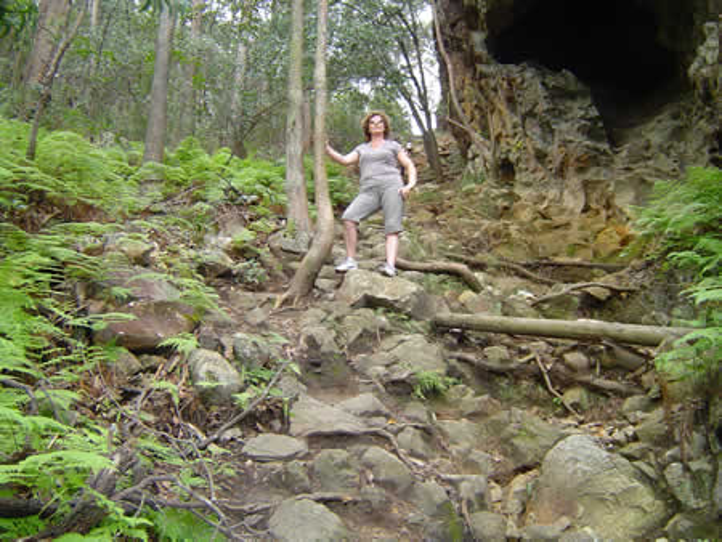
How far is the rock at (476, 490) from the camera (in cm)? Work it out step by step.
Edge pixels: (474, 474), (474, 511)
Real size: about 25.5 cm
Size in pixels = 511 - 474 = 37 px
Focal length: about 480 px
Distance = focal length * real size / size in pixels = 480 * 25.5 / 37 = 330.8 cm
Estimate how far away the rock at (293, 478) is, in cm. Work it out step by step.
Edge pixels: (275, 476), (309, 476)
Real size: about 21.4 cm
Size in pixels = 309 - 275 = 34 px
Distance = focal length * real size / size in pixels = 480 * 21.4 / 34 = 302.1 cm
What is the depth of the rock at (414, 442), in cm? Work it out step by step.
Edge pixels: (400, 431), (431, 456)
Real size: about 31.0 cm
Size in pixels = sqrt((431 - 400)^2 + (456 - 431)^2) = 40 px
Distance = focal length * real size / size in pixels = 480 * 31.0 / 40 = 372.0 cm
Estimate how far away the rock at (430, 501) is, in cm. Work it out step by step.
Edge pixels: (409, 499), (450, 500)
Real size: about 27.1 cm
Size in pixels = sqrt((450 - 409)^2 + (500 - 499)^2) = 41 px
Distance = focal length * real size / size in pixels = 480 * 27.1 / 41 = 317.3 cm
